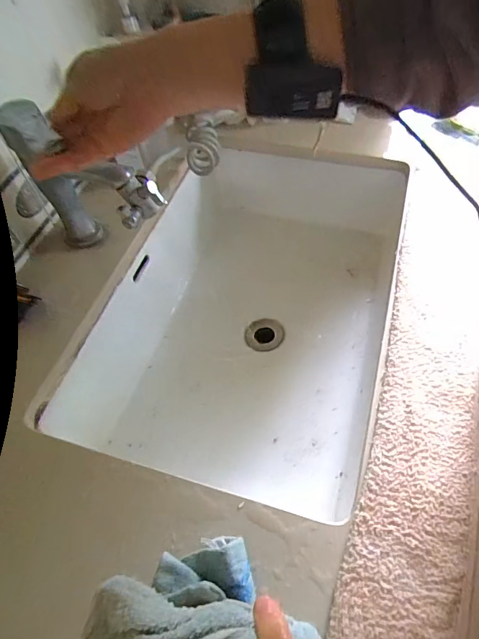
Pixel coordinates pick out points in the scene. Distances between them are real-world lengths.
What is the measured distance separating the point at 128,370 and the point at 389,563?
403 millimetres

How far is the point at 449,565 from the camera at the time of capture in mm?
305

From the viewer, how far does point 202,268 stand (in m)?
0.665

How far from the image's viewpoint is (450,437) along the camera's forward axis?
0.361 meters

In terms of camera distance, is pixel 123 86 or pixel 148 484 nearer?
pixel 123 86

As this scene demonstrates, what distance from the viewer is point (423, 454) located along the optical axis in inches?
13.92

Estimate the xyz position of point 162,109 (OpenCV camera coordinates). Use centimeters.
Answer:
(-6.3, -17.4, 34.7)

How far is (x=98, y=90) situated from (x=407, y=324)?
362mm

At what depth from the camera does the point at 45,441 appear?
0.406 m

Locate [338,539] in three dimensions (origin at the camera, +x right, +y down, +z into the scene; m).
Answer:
(0.083, 0.183, 0.329)

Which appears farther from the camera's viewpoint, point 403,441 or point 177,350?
point 177,350

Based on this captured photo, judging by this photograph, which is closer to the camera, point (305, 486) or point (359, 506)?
point (359, 506)

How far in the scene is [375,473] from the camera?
1.142ft

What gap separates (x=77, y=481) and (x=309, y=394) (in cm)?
30.6

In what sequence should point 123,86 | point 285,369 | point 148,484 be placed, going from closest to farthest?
point 123,86, point 148,484, point 285,369

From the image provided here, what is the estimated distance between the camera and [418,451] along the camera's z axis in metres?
0.355

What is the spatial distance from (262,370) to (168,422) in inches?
5.84

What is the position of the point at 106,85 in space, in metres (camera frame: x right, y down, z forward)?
(-0.104, -0.184, 0.333)

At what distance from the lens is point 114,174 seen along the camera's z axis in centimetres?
45.1

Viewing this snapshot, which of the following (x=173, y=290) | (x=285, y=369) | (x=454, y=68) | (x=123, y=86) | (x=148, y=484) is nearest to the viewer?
(x=454, y=68)

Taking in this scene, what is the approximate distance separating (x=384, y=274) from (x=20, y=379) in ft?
1.764

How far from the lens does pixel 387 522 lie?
12.85 inches

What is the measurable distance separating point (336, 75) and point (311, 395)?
0.382m
